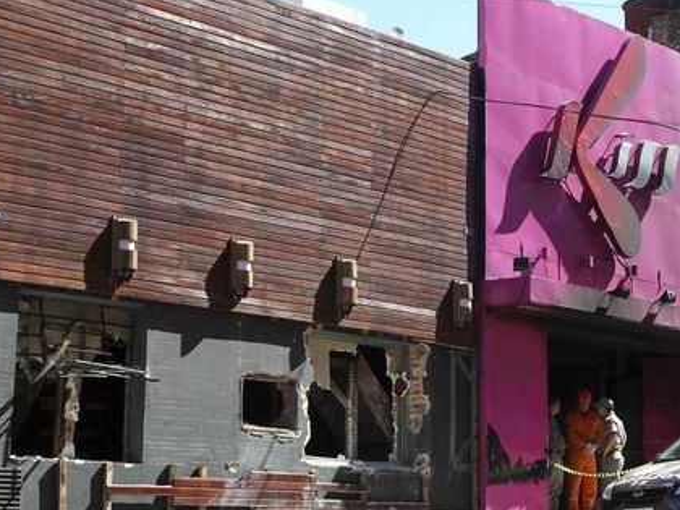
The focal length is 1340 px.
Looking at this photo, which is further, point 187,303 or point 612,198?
point 612,198

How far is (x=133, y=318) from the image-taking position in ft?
47.9

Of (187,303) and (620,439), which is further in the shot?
(620,439)

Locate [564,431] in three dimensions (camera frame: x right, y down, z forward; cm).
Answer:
(328, 258, 1953)

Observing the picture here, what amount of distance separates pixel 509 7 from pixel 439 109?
6.79 ft

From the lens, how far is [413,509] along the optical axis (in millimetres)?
16626

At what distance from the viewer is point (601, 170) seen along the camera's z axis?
19.5 metres

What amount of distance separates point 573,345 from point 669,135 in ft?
12.2

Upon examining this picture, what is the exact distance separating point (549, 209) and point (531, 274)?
1083mm

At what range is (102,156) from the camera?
1441 centimetres

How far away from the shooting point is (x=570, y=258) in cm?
1897

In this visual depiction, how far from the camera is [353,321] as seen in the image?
16369 mm

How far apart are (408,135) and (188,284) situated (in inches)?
162

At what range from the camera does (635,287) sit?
19.9 m

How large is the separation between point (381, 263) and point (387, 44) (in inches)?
115

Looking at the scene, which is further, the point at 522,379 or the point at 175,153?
the point at 522,379

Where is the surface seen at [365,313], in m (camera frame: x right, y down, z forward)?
(0.31, 0.72, 16.50)

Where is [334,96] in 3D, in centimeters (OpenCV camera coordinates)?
(-7, -197, 1671)

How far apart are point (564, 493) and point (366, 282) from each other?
4.98m

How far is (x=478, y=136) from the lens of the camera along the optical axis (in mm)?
18324

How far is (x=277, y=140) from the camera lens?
1602 centimetres
